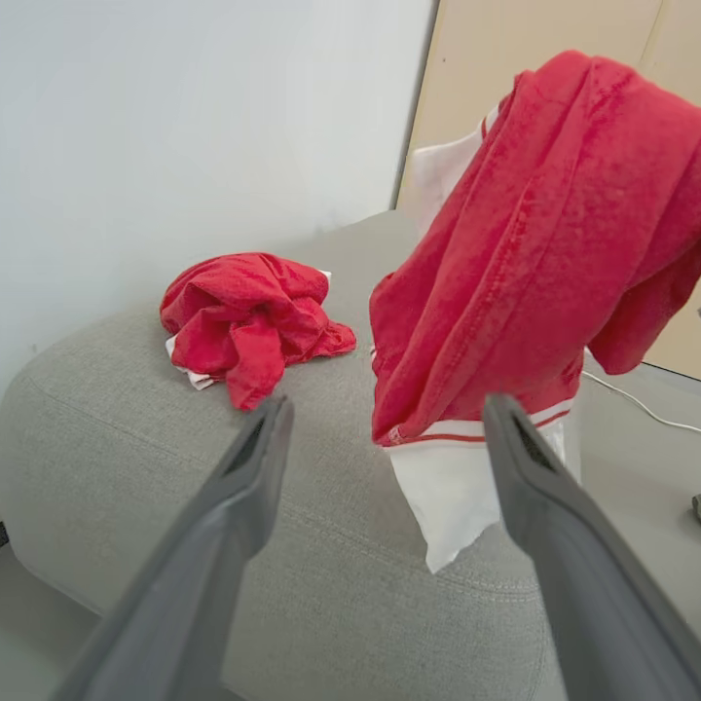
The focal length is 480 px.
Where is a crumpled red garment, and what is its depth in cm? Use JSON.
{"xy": [244, 311], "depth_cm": 43.5}
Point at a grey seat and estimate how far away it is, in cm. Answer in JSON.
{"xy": [141, 418], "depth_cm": 40.8}
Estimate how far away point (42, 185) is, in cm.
52.1
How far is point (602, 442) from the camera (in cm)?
121.3
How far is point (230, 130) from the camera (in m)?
0.763
